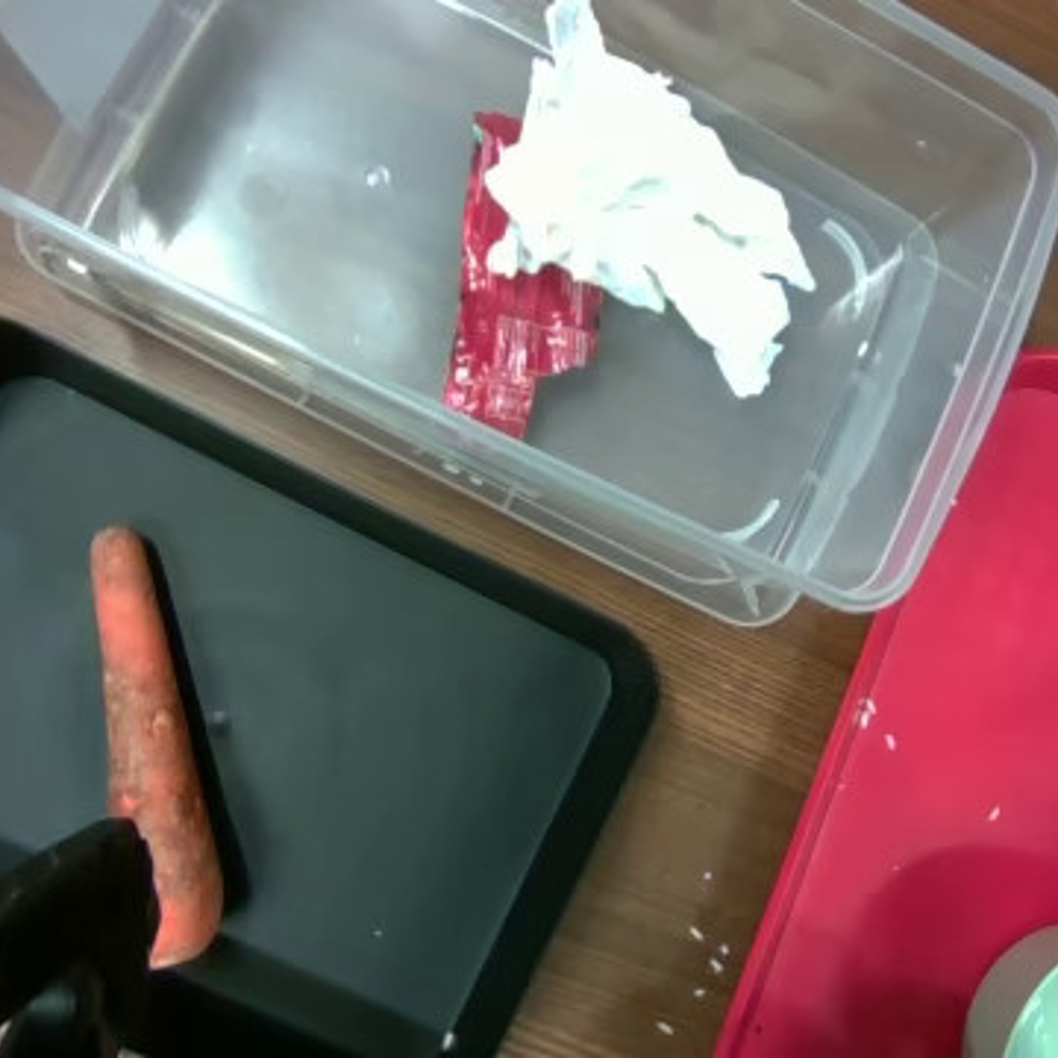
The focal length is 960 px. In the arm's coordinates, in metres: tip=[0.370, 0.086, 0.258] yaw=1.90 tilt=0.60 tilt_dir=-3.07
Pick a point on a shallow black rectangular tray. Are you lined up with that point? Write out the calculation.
Shallow black rectangular tray: pixel (424, 695)
Going straight down, the gripper lands at: (502, 708)
Gap right in the image ~ -0.029 m
Gap up in the image ~ 0.005 m
Image right, in the arm's axes = (cos(yaw), sin(yaw)) = (cos(1.90), sin(1.90)) = (-0.323, 0.946)
Image up, in the arm's axes = (-sin(yaw), cos(yaw)) = (-0.946, -0.323)
Move = gap right * image right + gap up * image up = -0.029 * (-0.323, 0.946) + 0.005 * (-0.946, -0.323) = (0.005, -0.029) m
Target = tip + move = (0.370, 0.086) + (0.005, -0.029) = (0.375, 0.057) m
Length of the move = sqrt(0.005**2 + (-0.029)**2) = 0.029 m
Lined up (within 0.02 m)? 0.029 >= 0.02, so no
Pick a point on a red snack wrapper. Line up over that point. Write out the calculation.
Red snack wrapper: pixel (527, 312)
Going straight down, the gripper lands at: (502, 708)
Gap right in the image ~ 0.005 m
Gap up in the image ~ 0.144 m
Image right, in the arm's axes = (cos(yaw), sin(yaw)) = (cos(1.90), sin(1.90)) = (-0.323, 0.946)
Image up, in the arm's axes = (-sin(yaw), cos(yaw)) = (-0.946, -0.323)
Move = gap right * image right + gap up * image up = 0.005 * (-0.323, 0.946) + 0.144 * (-0.946, -0.323) = (-0.138, -0.042) m
Target = tip + move = (0.370, 0.086) + (-0.138, -0.042) = (0.232, 0.044) m
Length of the move = sqrt((-0.138)**2 + (-0.042)**2) = 0.144 m
Lined up before moving (within 0.02 m)? 0.144 >= 0.02, so no
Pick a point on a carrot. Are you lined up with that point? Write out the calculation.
Carrot: pixel (157, 794)
Going straight down, the gripper lands at: (502, 708)
Gap right in the image ~ -0.113 m
Gap up in the image ~ -0.027 m
Image right, in the arm's axes = (cos(yaw), sin(yaw)) = (cos(1.90), sin(1.90)) = (-0.323, 0.946)
Image up, in the arm's axes = (-sin(yaw), cos(yaw)) = (-0.946, -0.323)
Move = gap right * image right + gap up * image up = -0.113 * (-0.323, 0.946) + (-0.027) * (-0.946, -0.323) = (0.062, -0.098) m
Target = tip + move = (0.370, 0.086) + (0.062, -0.098) = (0.432, -0.012) m
Length of the move = sqrt(0.062**2 + (-0.098)**2) = 0.116 m
Lined up (within 0.02 m)? 0.116 >= 0.02, so no
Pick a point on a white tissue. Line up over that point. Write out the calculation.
White tissue: pixel (633, 204)
Going straight down, the gripper lands at: (502, 708)
Gap right in the image ~ 0.041 m
Gap up in the image ~ 0.182 m
Image right, in the arm's axes = (cos(yaw), sin(yaw)) = (cos(1.90), sin(1.90)) = (-0.323, 0.946)
Image up, in the arm's axes = (-sin(yaw), cos(yaw)) = (-0.946, -0.323)
Move = gap right * image right + gap up * image up = 0.041 * (-0.323, 0.946) + 0.182 * (-0.946, -0.323) = (-0.185, -0.020) m
Target = tip + move = (0.370, 0.086) + (-0.185, -0.020) = (0.185, 0.066) m
Length of the move = sqrt((-0.185)**2 + (-0.020)**2) = 0.186 m
Lined up before moving (within 0.02 m)? 0.186 >= 0.02, so no
